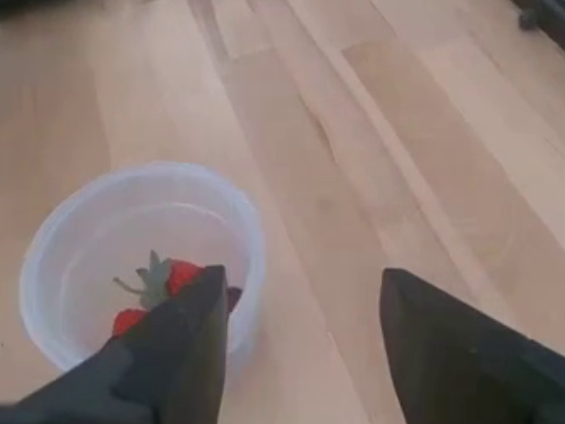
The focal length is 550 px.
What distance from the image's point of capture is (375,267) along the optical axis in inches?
12.66

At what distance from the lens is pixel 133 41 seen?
1.514 feet

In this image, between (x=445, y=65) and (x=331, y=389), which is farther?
(x=445, y=65)

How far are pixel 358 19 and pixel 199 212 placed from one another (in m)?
0.257

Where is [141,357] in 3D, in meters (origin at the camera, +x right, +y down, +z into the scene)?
(-0.017, 0.018, 0.066)

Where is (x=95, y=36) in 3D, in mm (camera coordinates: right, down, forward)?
(-163, -153, 471)

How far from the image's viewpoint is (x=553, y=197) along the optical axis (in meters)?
0.340

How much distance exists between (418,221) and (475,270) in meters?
0.044

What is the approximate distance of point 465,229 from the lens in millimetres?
331

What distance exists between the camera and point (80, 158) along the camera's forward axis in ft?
1.275

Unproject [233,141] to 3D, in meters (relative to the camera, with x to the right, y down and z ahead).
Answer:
(-0.035, -0.050, 0.386)

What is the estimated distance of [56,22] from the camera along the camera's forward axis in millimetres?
488

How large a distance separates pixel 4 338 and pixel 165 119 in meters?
0.185

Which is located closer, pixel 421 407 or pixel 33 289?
pixel 421 407

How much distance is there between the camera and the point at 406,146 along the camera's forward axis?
0.372m

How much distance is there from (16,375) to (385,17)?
374 millimetres

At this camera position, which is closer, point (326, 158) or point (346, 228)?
point (346, 228)

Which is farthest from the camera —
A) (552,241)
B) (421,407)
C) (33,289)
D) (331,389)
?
(552,241)

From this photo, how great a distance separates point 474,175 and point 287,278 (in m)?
0.139

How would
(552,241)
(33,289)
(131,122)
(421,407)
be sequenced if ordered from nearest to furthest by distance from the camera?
(421,407)
(33,289)
(552,241)
(131,122)

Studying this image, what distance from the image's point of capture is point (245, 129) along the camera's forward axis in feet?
1.283

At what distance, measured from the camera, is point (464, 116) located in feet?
1.255

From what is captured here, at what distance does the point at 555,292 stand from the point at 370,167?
13.2 cm
